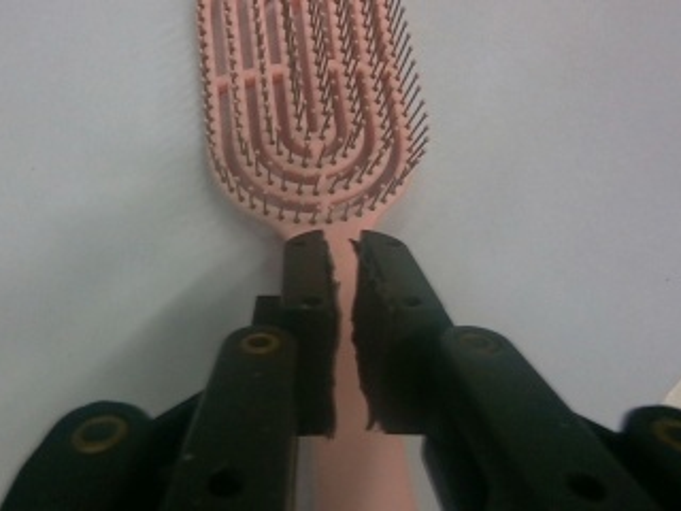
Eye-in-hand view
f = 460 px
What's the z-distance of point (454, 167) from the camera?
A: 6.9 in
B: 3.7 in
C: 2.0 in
A

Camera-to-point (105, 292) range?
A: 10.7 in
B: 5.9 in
B

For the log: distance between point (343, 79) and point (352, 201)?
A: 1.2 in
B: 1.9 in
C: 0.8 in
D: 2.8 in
B

